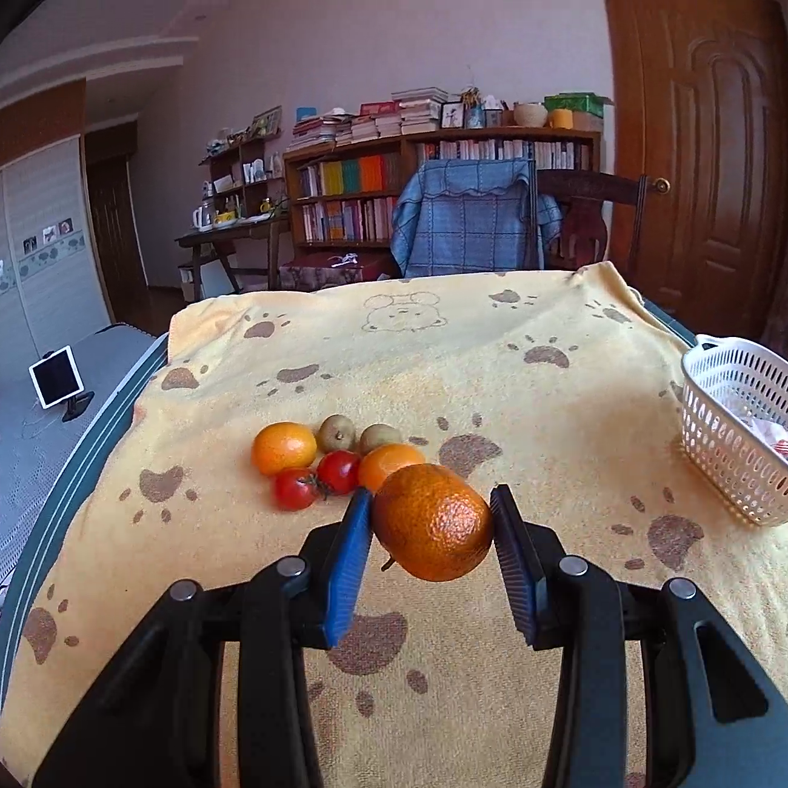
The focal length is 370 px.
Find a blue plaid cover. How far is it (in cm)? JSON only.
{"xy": [471, 212], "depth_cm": 123.2}
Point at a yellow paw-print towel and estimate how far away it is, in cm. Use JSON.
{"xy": [435, 363], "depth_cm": 33.7}
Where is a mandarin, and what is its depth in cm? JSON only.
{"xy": [431, 531], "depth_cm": 10.1}
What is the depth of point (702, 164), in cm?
96.6
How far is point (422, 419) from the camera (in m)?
0.29
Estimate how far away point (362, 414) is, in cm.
28.9
